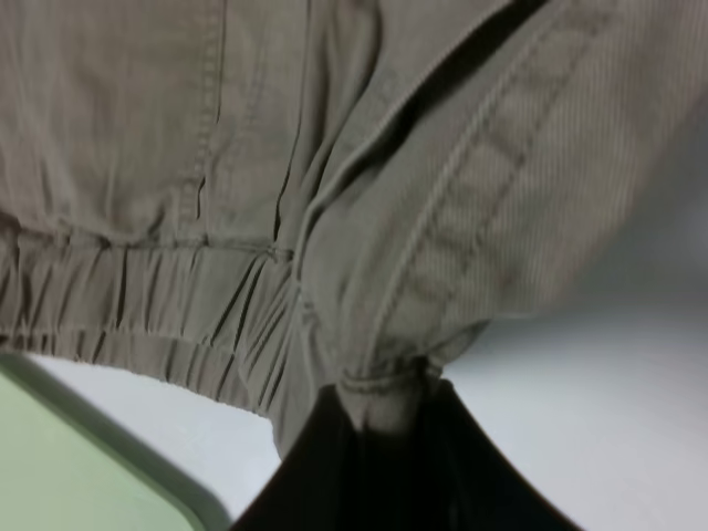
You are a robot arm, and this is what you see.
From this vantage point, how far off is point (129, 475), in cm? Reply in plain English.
Looks like 29.3 cm.

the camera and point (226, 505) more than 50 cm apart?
No.

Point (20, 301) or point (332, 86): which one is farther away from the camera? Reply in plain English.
Point (20, 301), I'd say.

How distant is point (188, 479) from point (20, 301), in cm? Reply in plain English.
Best guess: 12.1 cm.

